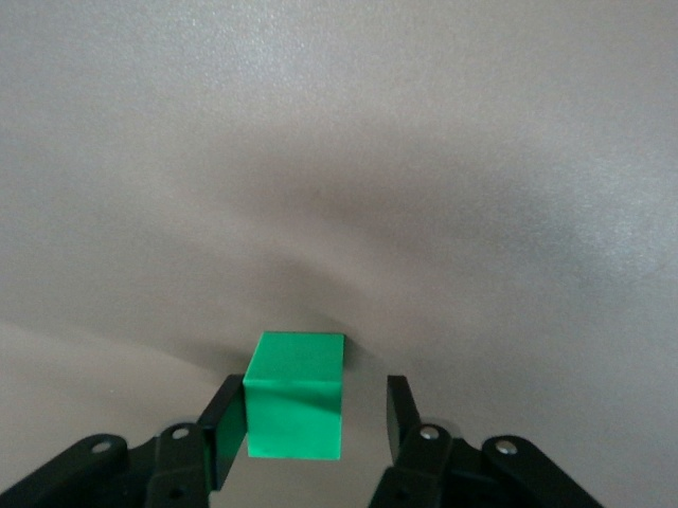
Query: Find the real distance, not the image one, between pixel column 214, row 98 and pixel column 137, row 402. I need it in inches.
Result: About 5.5 inches.
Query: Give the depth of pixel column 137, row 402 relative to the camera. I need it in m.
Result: About 0.187 meters.
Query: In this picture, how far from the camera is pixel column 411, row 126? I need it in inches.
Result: About 5.7 inches.
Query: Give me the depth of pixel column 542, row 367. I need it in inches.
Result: About 7.0 inches.
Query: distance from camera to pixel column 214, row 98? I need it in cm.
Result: About 14.3 centimeters.
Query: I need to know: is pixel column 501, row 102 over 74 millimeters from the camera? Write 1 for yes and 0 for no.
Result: 1
